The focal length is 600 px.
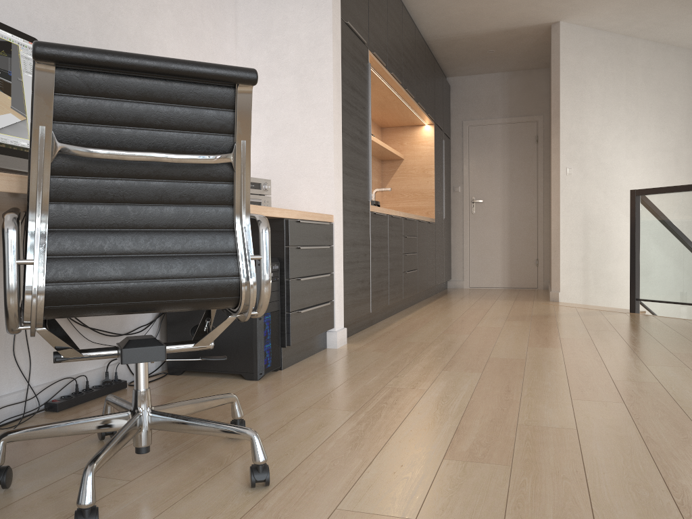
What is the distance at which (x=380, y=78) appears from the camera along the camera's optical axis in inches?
184

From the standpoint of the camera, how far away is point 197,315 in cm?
266

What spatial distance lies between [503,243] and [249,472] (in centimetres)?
649

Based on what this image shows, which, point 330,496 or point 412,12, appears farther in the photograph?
point 412,12

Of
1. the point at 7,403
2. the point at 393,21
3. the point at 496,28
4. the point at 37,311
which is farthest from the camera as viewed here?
the point at 496,28

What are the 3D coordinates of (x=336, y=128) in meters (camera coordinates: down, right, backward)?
(-0.75, -0.05, -3.40)

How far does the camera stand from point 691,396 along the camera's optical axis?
2.26m

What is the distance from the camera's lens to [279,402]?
2.23 m

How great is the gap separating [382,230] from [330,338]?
1248mm

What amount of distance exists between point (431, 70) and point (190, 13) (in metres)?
3.77

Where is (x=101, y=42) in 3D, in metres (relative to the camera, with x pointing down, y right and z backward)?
(-0.89, -1.00, -2.44)

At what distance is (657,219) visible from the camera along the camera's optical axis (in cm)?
469

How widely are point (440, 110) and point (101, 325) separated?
530 cm

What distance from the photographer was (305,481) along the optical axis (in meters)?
1.49

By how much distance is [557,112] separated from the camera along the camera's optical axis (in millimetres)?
5797

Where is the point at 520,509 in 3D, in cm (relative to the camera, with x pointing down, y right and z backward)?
(55, 38, -132)

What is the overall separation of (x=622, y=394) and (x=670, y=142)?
520 centimetres

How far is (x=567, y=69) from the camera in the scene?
5.80 meters

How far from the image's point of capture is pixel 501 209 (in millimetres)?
7505

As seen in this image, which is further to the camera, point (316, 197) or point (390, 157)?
point (390, 157)

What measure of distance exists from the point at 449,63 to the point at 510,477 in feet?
20.7

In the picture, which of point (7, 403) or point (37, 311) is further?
point (7, 403)

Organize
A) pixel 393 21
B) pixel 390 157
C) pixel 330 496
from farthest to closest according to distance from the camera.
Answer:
pixel 390 157, pixel 393 21, pixel 330 496
